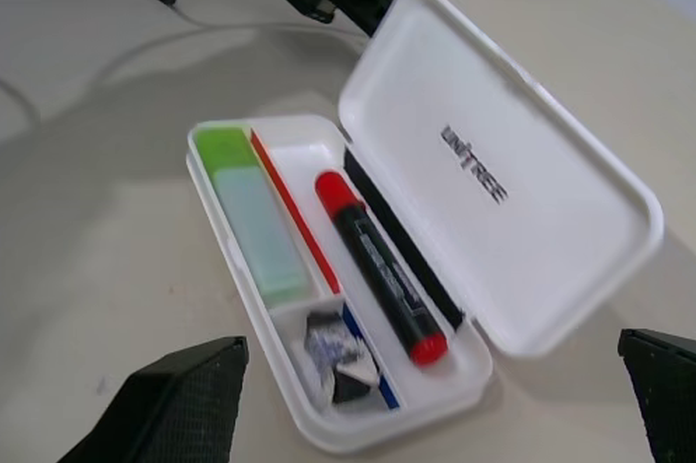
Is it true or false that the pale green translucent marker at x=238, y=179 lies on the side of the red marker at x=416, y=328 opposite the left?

false

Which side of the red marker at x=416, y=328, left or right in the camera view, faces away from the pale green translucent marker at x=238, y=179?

right

